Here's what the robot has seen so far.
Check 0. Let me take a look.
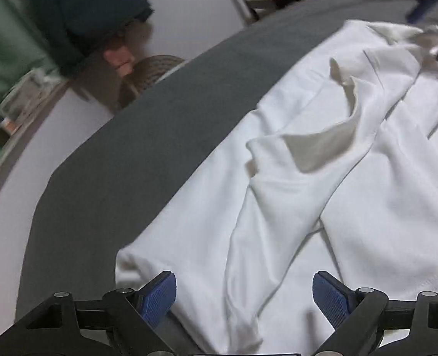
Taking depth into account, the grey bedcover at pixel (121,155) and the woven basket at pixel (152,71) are 51.0 inches apart.
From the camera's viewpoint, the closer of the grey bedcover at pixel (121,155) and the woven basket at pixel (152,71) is the grey bedcover.
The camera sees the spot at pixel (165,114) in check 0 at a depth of 19.0 inches.
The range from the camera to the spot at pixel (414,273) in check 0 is 5.3 inches.
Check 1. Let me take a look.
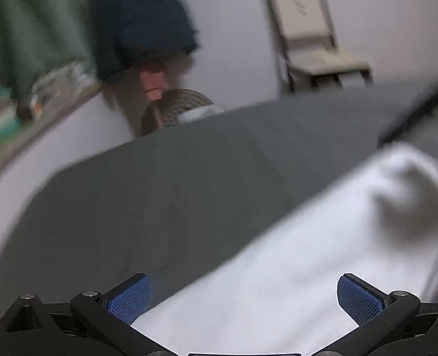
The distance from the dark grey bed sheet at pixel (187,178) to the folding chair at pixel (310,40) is 64.5 inches.
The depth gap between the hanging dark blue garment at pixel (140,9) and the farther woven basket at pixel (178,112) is 21.3 inches.
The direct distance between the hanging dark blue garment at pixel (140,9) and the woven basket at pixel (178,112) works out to 27.7 inches.
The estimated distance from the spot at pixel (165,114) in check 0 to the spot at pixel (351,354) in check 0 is 18.5 inches.
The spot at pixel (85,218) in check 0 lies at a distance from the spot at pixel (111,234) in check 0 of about 3.7 inches.
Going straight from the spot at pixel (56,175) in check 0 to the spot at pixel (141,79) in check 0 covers 43.1 inches.
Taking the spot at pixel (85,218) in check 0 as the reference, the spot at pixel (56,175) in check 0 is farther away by 9.6 inches.
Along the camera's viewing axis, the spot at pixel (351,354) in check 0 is 2.2 inches out.
